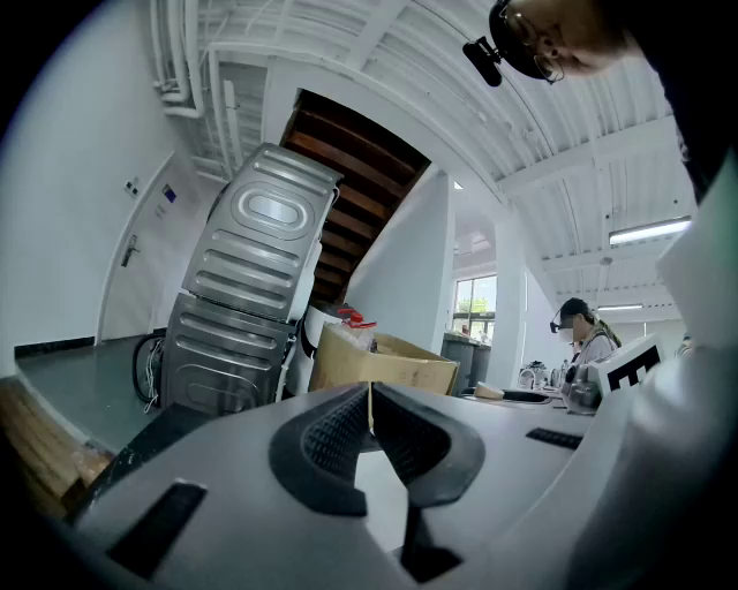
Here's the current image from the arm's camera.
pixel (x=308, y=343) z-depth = 135 cm
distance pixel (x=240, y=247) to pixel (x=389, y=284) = 128 cm
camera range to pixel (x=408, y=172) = 144 cm
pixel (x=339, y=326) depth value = 84 cm
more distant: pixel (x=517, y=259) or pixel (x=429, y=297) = Pixel (x=517, y=259)
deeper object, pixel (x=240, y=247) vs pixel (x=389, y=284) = Pixel (x=389, y=284)
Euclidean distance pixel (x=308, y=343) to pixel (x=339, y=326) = 67 cm
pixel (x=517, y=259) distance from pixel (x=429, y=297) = 111 cm
